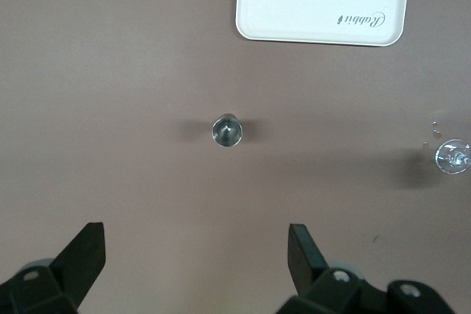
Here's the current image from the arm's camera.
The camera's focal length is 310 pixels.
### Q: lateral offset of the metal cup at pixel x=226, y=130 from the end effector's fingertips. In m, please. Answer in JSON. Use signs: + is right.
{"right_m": 0.03}

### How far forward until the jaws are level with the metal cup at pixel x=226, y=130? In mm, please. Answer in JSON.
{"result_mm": 346}

